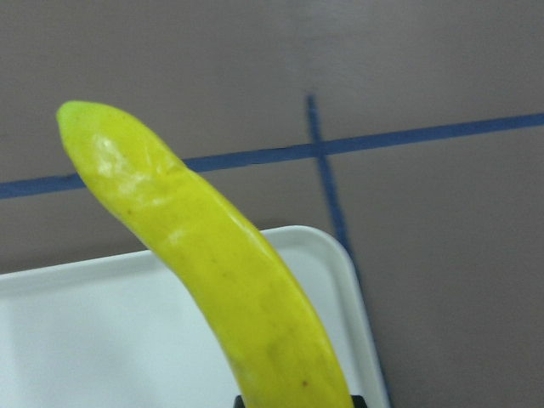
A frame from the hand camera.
Depth-wise, how much farther is point column 19, row 281 than point column 232, row 292? Reply in plain English.
Close to 86 mm.
Depth-wise, how much farther is point column 348, row 95 than point column 38, row 65? Reply in plain English.
Close to 48 mm.
What's the depth of point column 469, row 39 in this frame? Reply in plain English.
About 322 mm.
How far away from the viewer does point column 391, row 25 sit? Reply in plain English.
Around 306 mm.
Say the depth of point column 517, row 223. Reply in plain English.
Estimated at 305 mm.
What's the 3D distance point column 19, row 281 to point column 38, row 65? Reply in plain English.
About 130 mm apart.
What's the as-the-crow-flies distance from point column 391, row 25 to point column 469, row 39? Reply in plain English.
approx 71 mm
